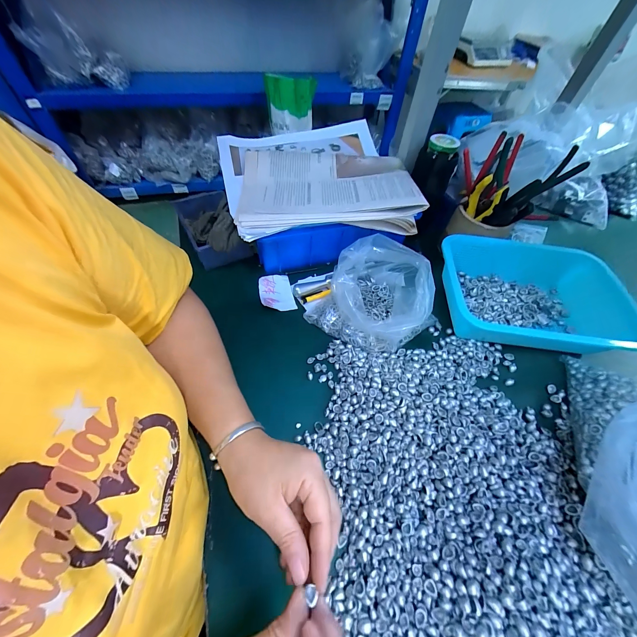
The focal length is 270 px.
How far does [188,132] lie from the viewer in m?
2.085

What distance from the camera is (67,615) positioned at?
0.139 m

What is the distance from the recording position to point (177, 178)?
198.2cm

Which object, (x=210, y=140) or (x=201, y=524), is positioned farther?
(x=210, y=140)

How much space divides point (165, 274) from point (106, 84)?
2.404 meters

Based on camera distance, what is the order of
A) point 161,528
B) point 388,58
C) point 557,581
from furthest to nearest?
point 388,58
point 557,581
point 161,528

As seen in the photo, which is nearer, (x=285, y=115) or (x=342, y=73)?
(x=342, y=73)

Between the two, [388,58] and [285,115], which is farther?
[285,115]

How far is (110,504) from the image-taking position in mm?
168

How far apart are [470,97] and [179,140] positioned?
80.74 inches

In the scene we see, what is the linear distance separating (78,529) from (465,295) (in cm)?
51.7

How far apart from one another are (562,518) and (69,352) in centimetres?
45.9

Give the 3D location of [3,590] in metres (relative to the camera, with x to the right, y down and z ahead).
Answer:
(-0.139, 0.120, 0.120)

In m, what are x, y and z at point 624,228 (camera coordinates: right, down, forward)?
(0.717, -0.210, 0.637)

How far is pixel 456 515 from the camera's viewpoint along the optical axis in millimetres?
284

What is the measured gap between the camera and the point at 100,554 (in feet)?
0.519

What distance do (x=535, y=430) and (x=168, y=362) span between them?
429 millimetres

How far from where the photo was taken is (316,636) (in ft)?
0.541

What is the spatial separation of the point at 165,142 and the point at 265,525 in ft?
8.696

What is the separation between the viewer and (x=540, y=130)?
509mm

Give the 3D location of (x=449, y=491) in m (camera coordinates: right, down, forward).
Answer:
(0.142, 0.188, 0.296)

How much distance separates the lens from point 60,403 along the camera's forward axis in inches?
5.70

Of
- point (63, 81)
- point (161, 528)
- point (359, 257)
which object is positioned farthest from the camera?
point (63, 81)
